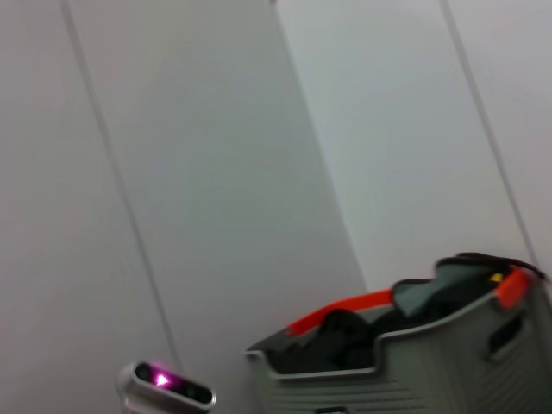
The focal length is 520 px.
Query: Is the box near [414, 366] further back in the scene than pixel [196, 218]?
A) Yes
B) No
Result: B
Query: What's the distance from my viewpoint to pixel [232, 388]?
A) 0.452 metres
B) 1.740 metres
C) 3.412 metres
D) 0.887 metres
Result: D
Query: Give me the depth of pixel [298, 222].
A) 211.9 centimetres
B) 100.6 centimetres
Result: B
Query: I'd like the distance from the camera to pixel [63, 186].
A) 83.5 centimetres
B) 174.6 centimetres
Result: A
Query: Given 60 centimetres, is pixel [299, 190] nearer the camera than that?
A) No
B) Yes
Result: A
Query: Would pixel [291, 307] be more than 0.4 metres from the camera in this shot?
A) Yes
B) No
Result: A
